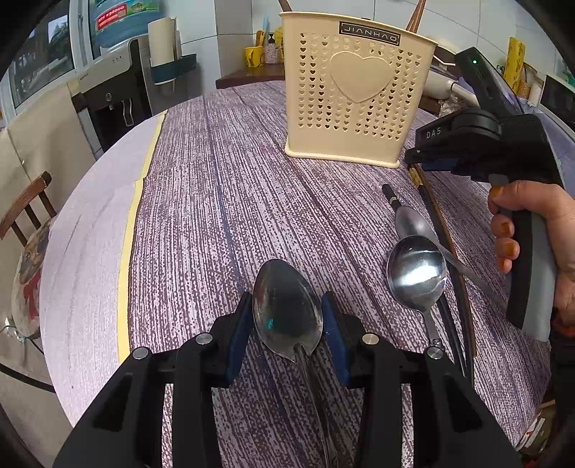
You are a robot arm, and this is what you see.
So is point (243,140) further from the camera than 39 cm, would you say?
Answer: No.
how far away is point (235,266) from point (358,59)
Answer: 19.4 cm.
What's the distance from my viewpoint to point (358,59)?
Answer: 13.1 cm.
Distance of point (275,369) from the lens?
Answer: 10.4 cm.
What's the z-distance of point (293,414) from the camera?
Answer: 8.8 cm.
